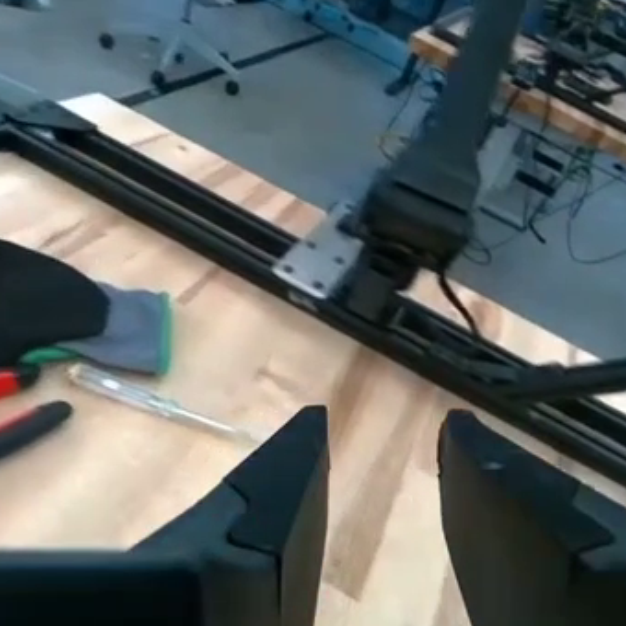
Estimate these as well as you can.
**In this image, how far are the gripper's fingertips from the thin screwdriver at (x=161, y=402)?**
0.315 m.

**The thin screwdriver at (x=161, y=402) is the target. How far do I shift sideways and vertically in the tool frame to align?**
0.126 m to the left and 0.122 m down.

